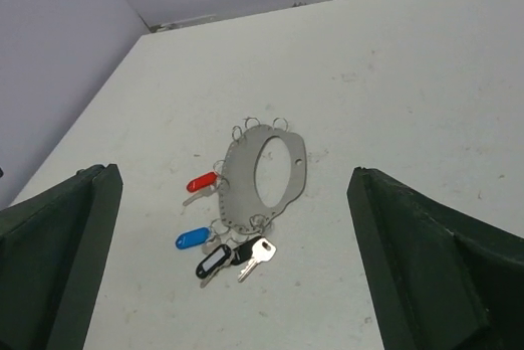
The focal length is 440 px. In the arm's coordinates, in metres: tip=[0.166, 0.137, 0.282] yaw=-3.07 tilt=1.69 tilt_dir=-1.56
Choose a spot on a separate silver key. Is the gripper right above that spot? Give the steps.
Separate silver key: at (264, 250)
Going straight down, the gripper lands: below the picture
Offset right in the picture ≈ -0.115 m
Offset up in the picture ≈ 0.158 m
Picture right, in the arm's axes = (cos(yaw), sin(yaw)) = (cos(-3.07), sin(-3.07)) = (-0.997, -0.072)
Picture up, in the arm's axes = (-sin(yaw), cos(yaw)) = (0.072, -0.997)
Move = offset right × picture right + offset up × picture up = -0.115 × (-0.997, -0.072) + 0.158 × (0.072, -0.997) = (0.126, -0.149) m
Target = tip + move = (0.166, 0.137) + (0.126, -0.149) = (0.292, -0.012) m
Distance to move = √(0.126² + (-0.149)²) = 0.195 m
Lined up (within 0.02 m)? 0.195 ≥ 0.02, so no
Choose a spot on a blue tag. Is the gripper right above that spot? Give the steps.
Blue tag: at (193, 236)
Going straight down, the gripper lands: below the picture
Offset right in the picture ≈ -0.209 m
Offset up in the picture ≈ 0.202 m
Picture right, in the arm's axes = (cos(yaw), sin(yaw)) = (cos(-3.07), sin(-3.07)) = (-0.997, -0.072)
Picture up, in the arm's axes = (-sin(yaw), cos(yaw)) = (0.072, -0.997)
Move = offset right × picture right + offset up × picture up = -0.209 × (-0.997, -0.072) + 0.202 × (0.072, -0.997) = (0.223, -0.186) m
Target = tip + move = (0.166, 0.137) + (0.223, -0.186) = (0.389, -0.049) m
Distance to move = √(0.223² + (-0.186)²) = 0.290 m
Lined up (within 0.02 m)? 0.290 ≥ 0.02, so no
